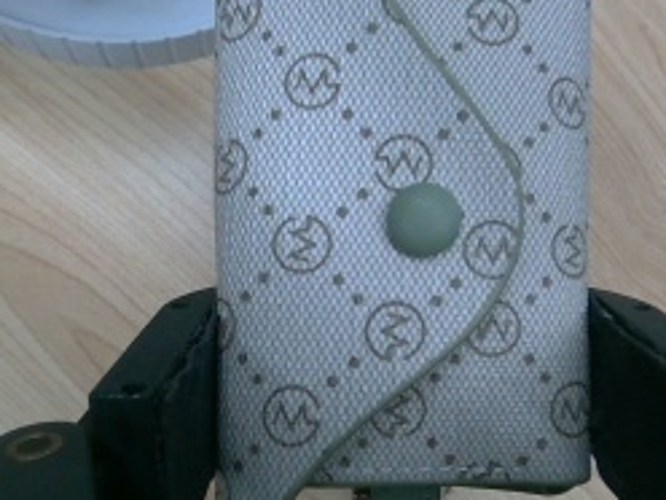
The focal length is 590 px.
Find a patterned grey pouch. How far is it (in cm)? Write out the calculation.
Position in the image: (401, 237)
Edge pixels: (218, 248), (584, 248)
Span in the image = 584 - 218 = 366 px
Physical span ~ 5.5 cm
Depth = focal length * physical span / span in the image = 590 * 5.5 / 366 = 8.9 cm
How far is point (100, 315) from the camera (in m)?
0.183
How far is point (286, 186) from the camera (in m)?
0.084
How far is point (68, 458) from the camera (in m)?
0.063
